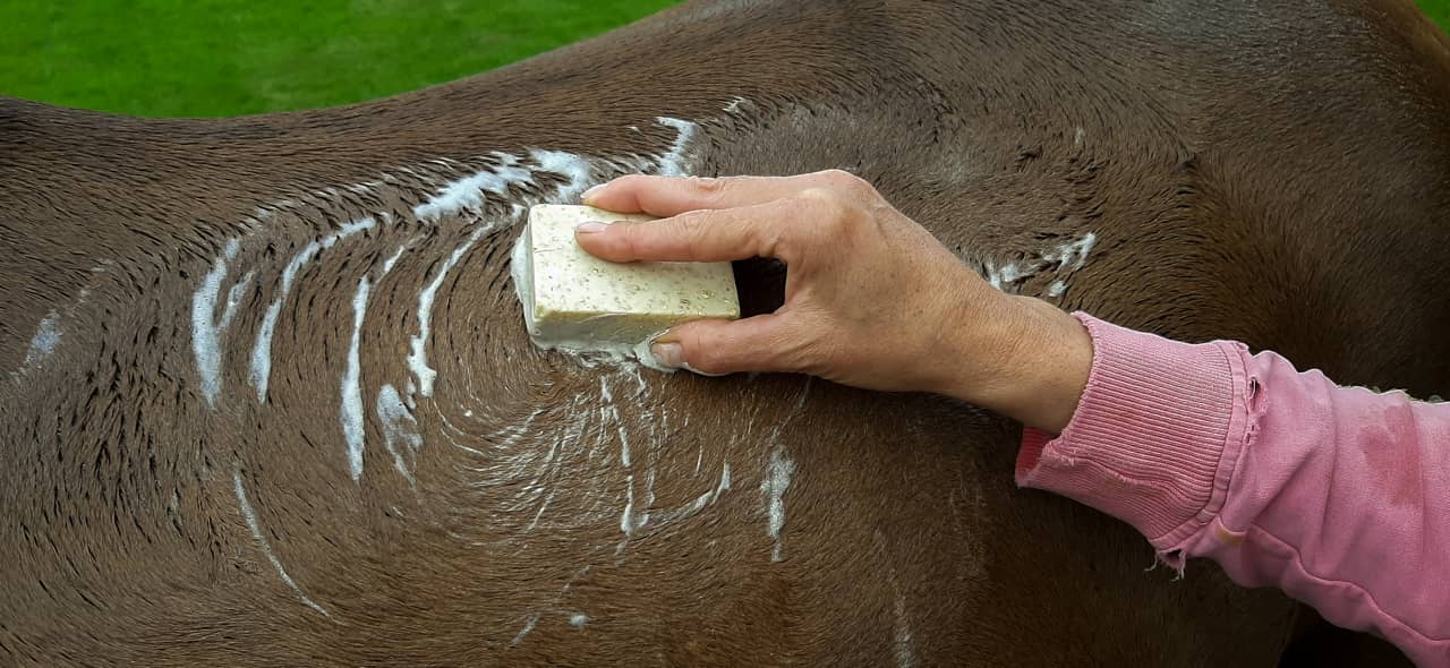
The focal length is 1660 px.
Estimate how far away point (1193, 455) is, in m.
0.631
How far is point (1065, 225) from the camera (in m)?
0.732
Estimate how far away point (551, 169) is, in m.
0.710
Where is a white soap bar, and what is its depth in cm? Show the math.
Pixel: (607, 289)
Edge pixels: (512, 268), (739, 311)
Size in the image = √((739 − 512)² + (311 − 268)²) = 231 px
Actual size ≈ 9.0 cm
Depth = focal length × actual size ÷ size in the image = 1660 × 9.0 ÷ 231 = 64.7 cm
